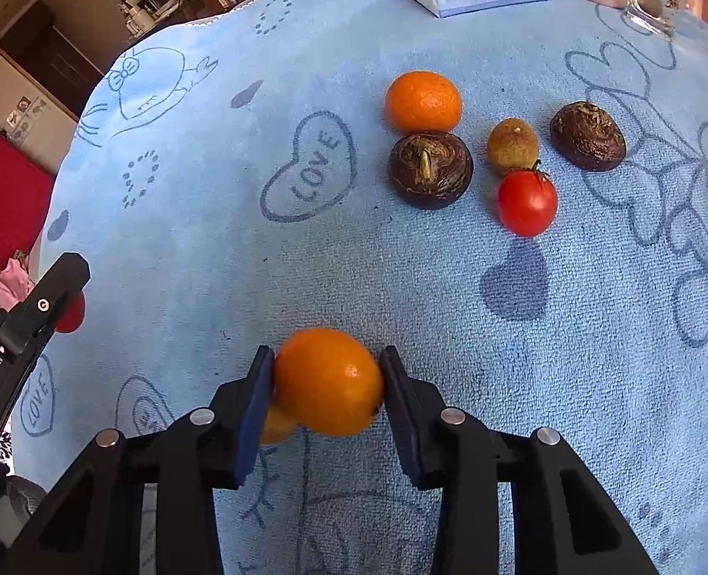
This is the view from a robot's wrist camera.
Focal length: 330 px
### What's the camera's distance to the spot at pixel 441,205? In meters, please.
The camera is 0.137 m from the spot at pixel 441,205.

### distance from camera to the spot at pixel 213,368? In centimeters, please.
15.5 cm, roughly.

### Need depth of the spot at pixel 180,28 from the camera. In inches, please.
Maybe 11.6 in.

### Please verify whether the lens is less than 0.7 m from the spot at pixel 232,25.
yes

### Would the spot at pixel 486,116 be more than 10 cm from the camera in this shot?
yes

